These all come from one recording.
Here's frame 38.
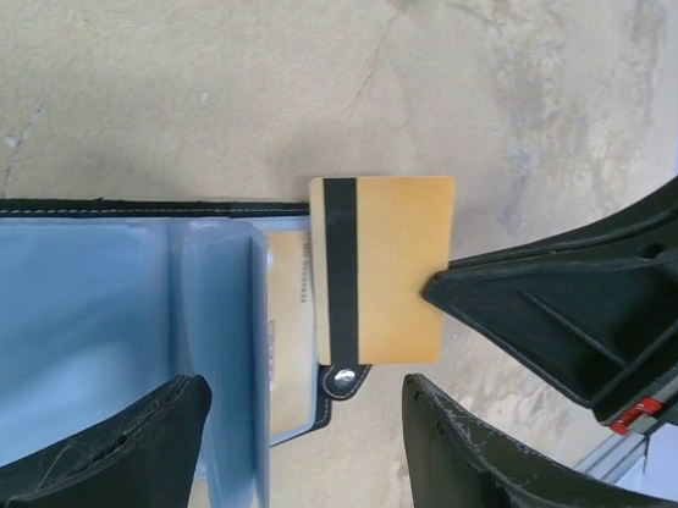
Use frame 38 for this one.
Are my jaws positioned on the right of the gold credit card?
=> No
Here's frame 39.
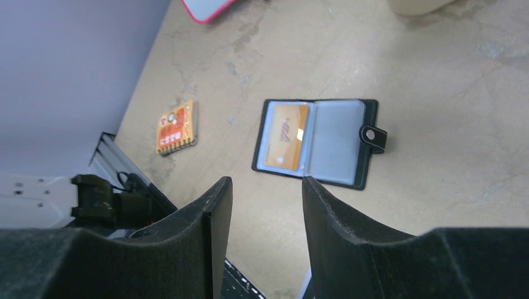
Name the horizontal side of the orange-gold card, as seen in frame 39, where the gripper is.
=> Left
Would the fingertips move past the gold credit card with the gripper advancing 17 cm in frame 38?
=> Yes
